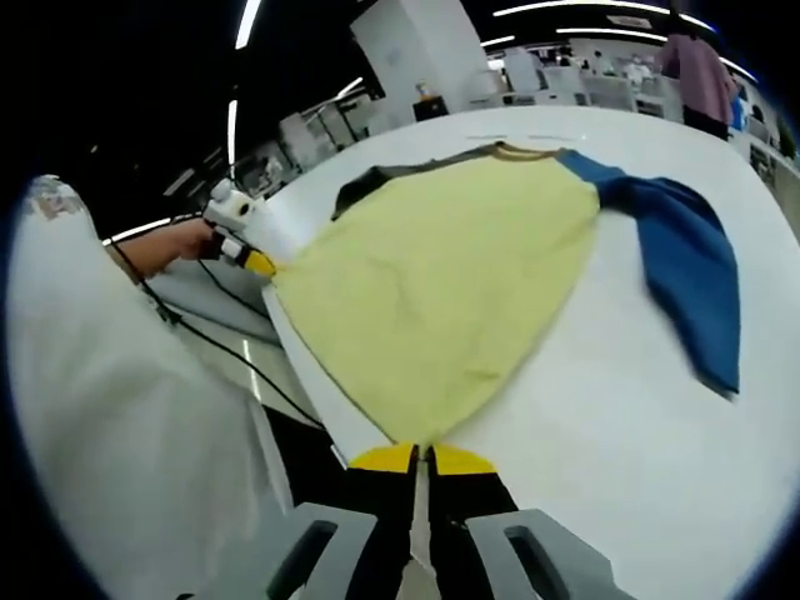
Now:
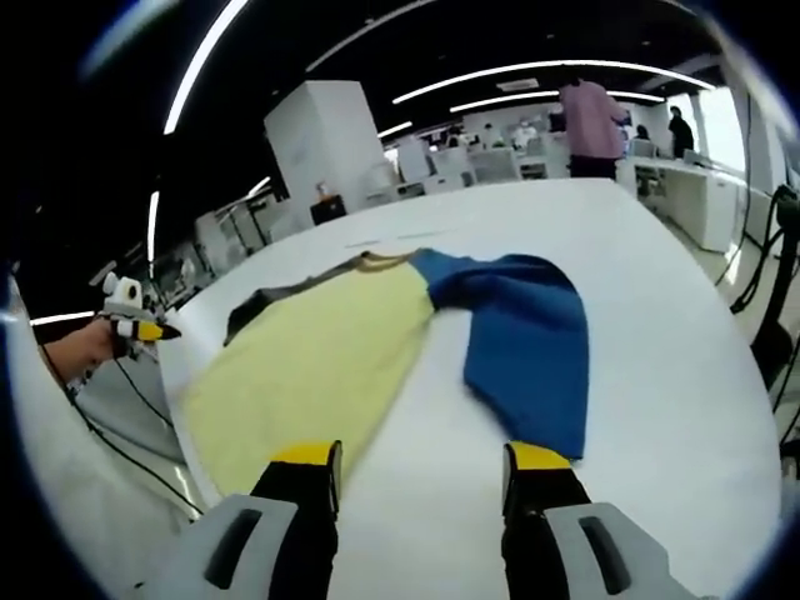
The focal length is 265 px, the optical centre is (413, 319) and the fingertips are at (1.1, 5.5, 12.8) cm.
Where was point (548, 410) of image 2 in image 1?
[718, 337]
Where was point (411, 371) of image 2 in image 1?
[584, 266]
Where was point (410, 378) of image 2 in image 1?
[584, 272]
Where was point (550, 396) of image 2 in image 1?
[717, 324]
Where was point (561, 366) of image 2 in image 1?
[722, 298]
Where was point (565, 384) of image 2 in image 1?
[726, 316]
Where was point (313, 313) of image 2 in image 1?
[447, 191]
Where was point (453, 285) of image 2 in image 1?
[618, 188]
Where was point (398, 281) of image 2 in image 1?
[550, 173]
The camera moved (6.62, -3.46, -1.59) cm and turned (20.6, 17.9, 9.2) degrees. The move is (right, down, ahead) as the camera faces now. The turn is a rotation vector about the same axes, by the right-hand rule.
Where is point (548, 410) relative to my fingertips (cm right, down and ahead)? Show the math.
Match in image 1: (718, 337)
Lens distortion: too large to triangulate
Depth ~ 13.4 cm
Right of the camera ~ 7.9 cm
Down from the camera ~ 5.3 cm
From the fingertips = (right, down, depth) - fingertips = (7.9, 5.3, 13.4) - (1.1, 5.5, 12.8) = (6.8, -0.2, 0.6) cm
Is that point where the fingertips would close? no
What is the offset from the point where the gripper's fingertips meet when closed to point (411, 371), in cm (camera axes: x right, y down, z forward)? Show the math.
Match in image 1: (584, 266)
Lens distortion: too large to triangulate
Depth ~ 19.7 cm
Right of the camera = (x - centre x) * depth / focal length = (411 - 413) * 19.7 / 265 = -0.1 cm
Down from the camera = (y - centre y) * depth / focal length = (371 - 319) * 19.7 / 265 = 3.9 cm
From the fingertips = (right, down, depth) - fingertips = (-0.1, 3.9, 19.7) - (1.1, 5.5, 12.8) = (-1.2, -1.6, 6.9) cm
Is that point where the fingertips would close? no
